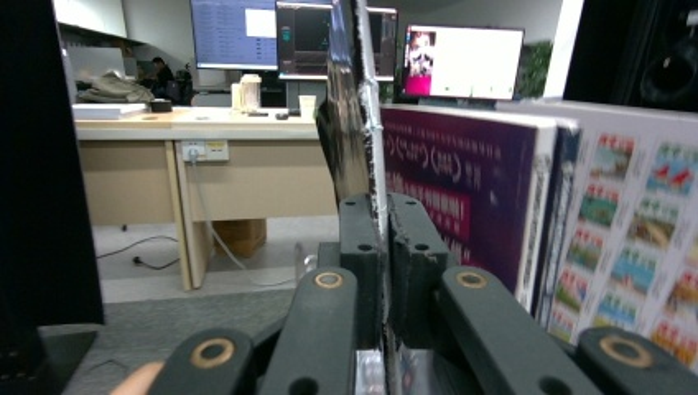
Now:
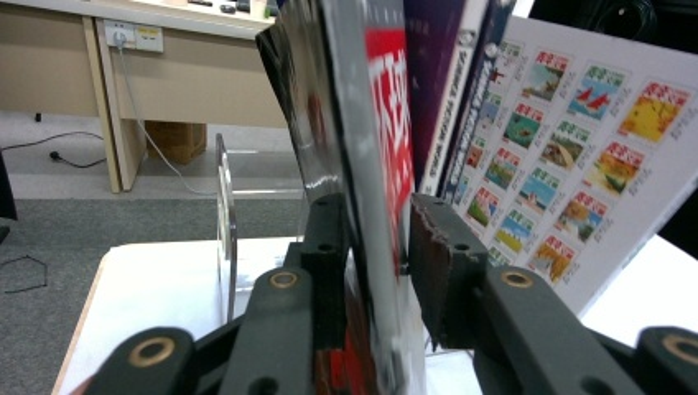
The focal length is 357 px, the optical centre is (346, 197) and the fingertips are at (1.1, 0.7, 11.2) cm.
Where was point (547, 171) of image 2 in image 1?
[638, 252]
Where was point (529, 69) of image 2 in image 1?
[592, 152]
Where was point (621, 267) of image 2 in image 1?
out of view
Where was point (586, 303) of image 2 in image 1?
out of view
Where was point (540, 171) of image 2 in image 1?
[630, 252]
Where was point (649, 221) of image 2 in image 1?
out of view
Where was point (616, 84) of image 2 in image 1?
[696, 159]
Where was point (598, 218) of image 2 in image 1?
out of view
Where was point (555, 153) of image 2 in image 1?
[643, 232]
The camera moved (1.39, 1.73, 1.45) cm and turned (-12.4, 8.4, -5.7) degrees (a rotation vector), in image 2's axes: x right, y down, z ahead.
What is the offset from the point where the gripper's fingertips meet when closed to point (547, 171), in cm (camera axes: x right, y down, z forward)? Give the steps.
Match in image 1: (638, 252)
Lens distortion: small
Without the rotation = (638, 252) rotated by (12.4, -8.4, 5.7) degrees = (553, 196)
Disparity in y = 196 - 171 = 25 px
Pixels from centre = 196 - 197 = -1 px
Depth = (focal length * move down - pixels from centre * move ahead) / disparity = (357 * 1.73 - (-1) * 1.45) / 25 = (617.61 - (-1.45)) / 25 = 619.06 / 25 = 24.8 cm
Right of the camera = (x - centre x) * depth / focal length = (547 - 346) * 24.8 / 357 = 14.0 cm
Down from the camera = (y - centre y) * depth / focal length = (171 - 197) * 24.8 / 357 = -1.8 cm
From the fingertips = (right, down, depth) - fingertips = (14.0, -1.8, 24.8) - (1.1, 0.7, 11.2) = (12.9, -2.5, 13.6) cm
Is that point where the fingertips would close? no
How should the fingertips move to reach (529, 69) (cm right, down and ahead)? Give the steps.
Match in image 1: (592, 152)
Lens distortion: small
Without the rotation = (592, 152) rotated by (12.4, -8.4, 5.7) degrees = (536, 99)
Disparity in y = 99 - 69 = 30 px
Pixels from centre = 99 - 197 = -98 px
Depth = (focal length * move down - pixels from centre * move ahead) / disparity = (357 * 1.73 - (-98) * 1.45) / 30 = (617.61 - (-142.1)) / 30 = 759.71 / 30 = 25.3 cm
Right of the camera = (x - centre x) * depth / focal length = (529 - 346) * 25.3 / 357 = 13.0 cm
Down from the camera = (y - centre y) * depth / focal length = (69 - 197) * 25.3 / 357 = -9.1 cm
From the fingertips = (right, down, depth) - fingertips = (13.0, -9.1, 25.3) - (1.1, 0.7, 11.2) = (11.9, -9.8, 14.1) cm
Is that point where the fingertips would close? no
